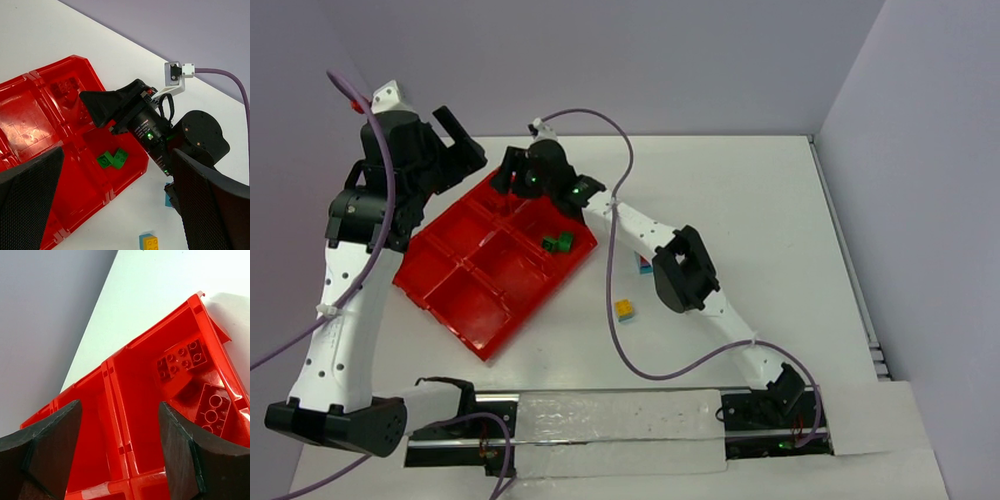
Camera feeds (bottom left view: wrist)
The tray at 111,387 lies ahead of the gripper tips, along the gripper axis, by 0.065 meters.
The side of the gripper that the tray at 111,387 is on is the left.
